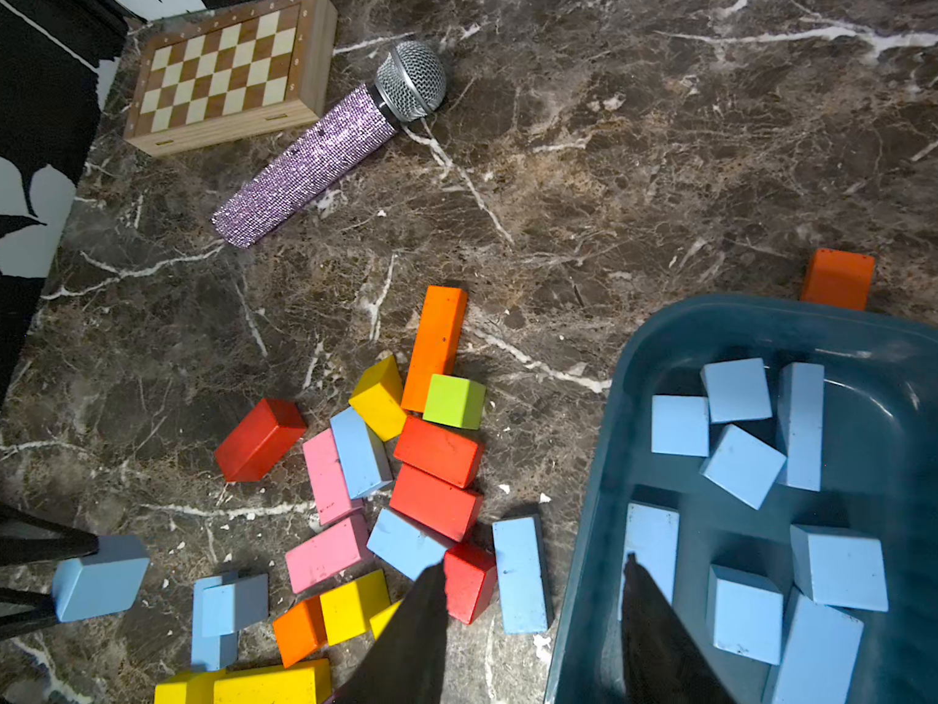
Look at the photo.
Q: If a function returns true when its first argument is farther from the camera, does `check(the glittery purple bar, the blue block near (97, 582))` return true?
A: yes
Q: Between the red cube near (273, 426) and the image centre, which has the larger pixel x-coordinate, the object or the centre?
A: the centre
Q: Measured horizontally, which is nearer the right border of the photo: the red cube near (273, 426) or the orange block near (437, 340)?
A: the orange block
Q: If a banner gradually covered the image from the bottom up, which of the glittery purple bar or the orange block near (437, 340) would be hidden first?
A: the orange block
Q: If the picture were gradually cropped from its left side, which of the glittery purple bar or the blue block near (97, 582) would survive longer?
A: the glittery purple bar
